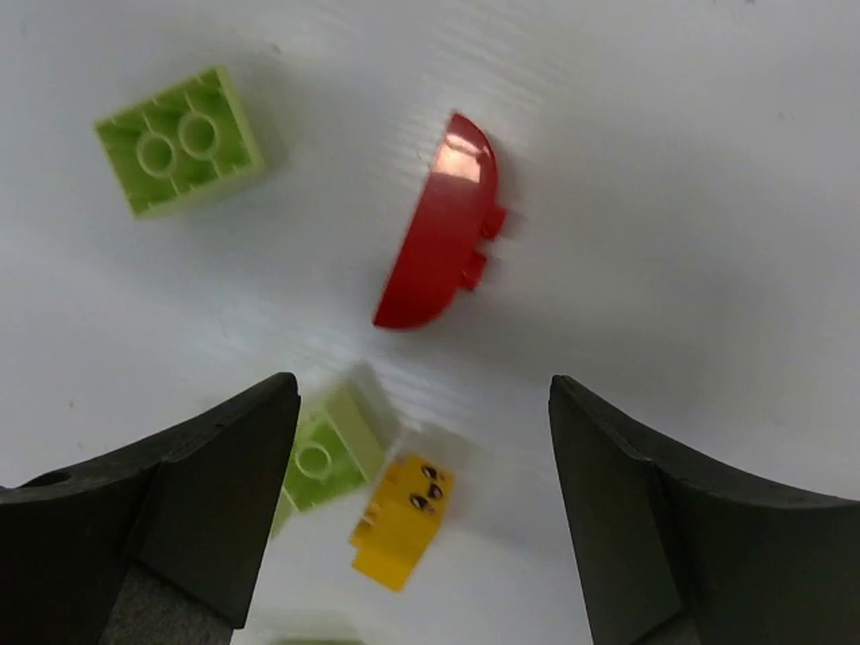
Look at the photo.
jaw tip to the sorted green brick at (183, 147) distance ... 4.0in.
